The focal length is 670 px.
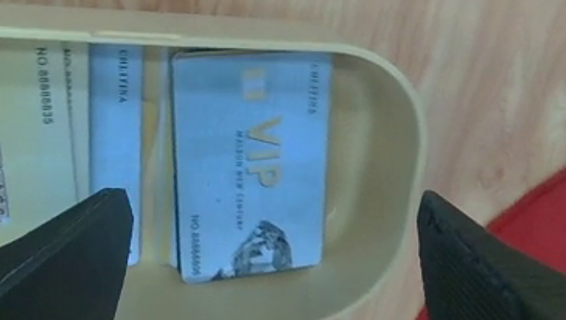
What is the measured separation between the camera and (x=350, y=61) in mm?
238

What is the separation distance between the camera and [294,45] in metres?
0.19

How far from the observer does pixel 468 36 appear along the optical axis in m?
0.26

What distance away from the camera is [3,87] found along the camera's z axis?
0.669 feet

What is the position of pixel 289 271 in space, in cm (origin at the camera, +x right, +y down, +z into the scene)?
(0.3, 4.2, 26.1)

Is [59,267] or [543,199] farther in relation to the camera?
[543,199]

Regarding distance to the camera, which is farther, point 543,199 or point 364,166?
point 543,199

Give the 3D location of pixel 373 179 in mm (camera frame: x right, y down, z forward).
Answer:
(34, 7, 253)

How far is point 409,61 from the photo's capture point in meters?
0.26

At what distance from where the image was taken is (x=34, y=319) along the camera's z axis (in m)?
0.10

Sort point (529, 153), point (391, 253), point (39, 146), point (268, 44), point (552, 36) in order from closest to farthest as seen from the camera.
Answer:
1. point (268, 44)
2. point (39, 146)
3. point (391, 253)
4. point (552, 36)
5. point (529, 153)

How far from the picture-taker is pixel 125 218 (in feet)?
0.49

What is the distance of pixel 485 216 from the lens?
0.30m

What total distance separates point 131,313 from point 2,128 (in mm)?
74

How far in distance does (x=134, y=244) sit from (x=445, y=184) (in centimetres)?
13.0

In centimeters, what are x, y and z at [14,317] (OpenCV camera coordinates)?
(-3.6, 2.1, 9.2)

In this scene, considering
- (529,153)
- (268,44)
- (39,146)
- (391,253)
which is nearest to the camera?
(268,44)

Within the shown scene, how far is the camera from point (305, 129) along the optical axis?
23.9cm

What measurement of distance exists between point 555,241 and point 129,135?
7.79 inches

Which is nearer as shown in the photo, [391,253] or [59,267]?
[59,267]

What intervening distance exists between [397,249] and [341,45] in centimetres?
8.0

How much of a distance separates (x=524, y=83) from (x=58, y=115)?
0.18m

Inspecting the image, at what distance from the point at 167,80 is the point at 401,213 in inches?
3.67
